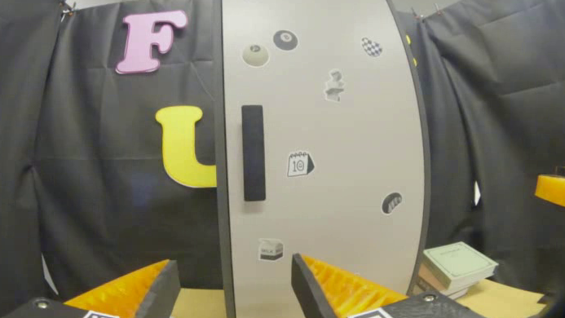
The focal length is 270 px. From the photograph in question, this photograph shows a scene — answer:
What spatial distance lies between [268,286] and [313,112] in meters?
0.370

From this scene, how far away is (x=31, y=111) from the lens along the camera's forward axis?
0.667 m

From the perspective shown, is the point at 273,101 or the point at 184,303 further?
the point at 184,303

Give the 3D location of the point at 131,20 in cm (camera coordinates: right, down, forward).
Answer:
(-68.0, -72.6, 89.7)

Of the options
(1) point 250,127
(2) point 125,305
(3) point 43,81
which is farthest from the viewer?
(3) point 43,81

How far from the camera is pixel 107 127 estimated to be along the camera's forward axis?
2.677 ft

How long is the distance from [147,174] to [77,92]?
1.677 feet

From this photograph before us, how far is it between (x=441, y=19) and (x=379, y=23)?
3.702 ft

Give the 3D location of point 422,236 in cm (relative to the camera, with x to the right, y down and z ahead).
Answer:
(30.4, 19.2, 47.8)

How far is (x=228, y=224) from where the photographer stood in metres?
0.425

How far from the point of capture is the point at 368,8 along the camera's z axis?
0.476m

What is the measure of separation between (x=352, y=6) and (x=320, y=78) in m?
0.231

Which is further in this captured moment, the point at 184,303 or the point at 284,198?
the point at 184,303

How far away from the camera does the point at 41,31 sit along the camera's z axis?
660 mm

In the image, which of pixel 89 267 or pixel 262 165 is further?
pixel 89 267

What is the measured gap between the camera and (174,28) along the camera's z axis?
37.56 inches

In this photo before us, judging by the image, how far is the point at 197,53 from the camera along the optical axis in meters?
0.961

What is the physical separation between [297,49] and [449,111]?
95.2 centimetres

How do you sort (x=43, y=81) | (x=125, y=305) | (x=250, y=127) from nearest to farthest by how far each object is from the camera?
(x=125, y=305)
(x=250, y=127)
(x=43, y=81)

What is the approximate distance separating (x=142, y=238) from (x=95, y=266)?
0.279 meters

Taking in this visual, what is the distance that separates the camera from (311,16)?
0.443m

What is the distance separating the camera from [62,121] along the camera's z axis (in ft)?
2.467

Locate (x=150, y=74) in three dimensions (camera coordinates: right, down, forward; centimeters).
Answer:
(-52.3, -38.1, 89.3)
